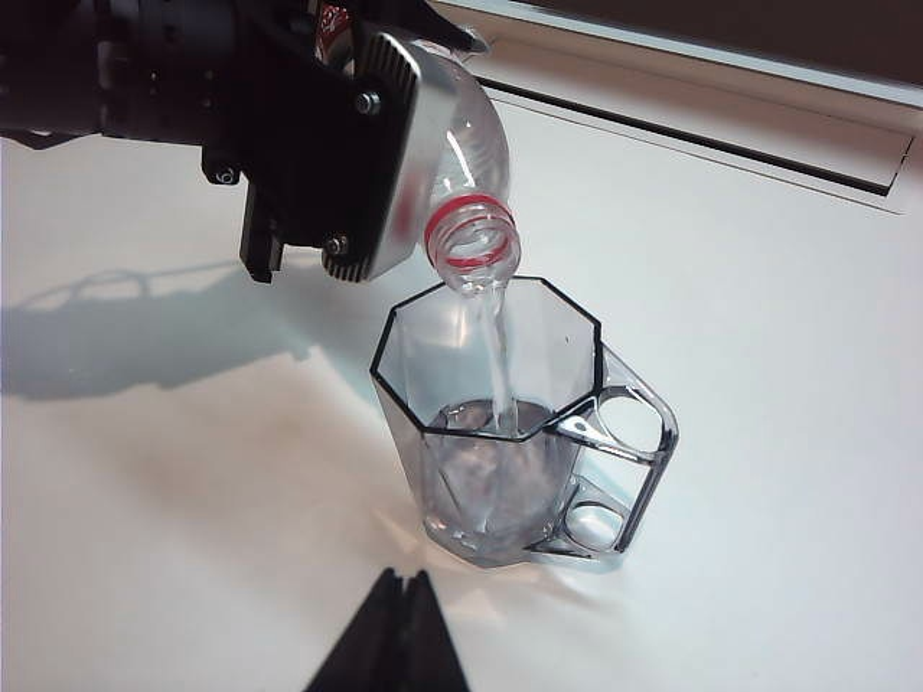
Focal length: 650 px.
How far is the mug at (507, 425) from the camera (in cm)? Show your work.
Actual span ≈ 8.9 cm
Endpoints: (401, 463), (641, 379)
Apparent span = √((641 - 401)² + (463 - 379)²) = 254 px
Depth = focal length · actual span / apparent span = 650 · 8.9 / 254 = 22.8 cm
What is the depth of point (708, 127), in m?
0.509
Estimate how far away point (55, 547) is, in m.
0.289
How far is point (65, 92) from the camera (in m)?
0.203
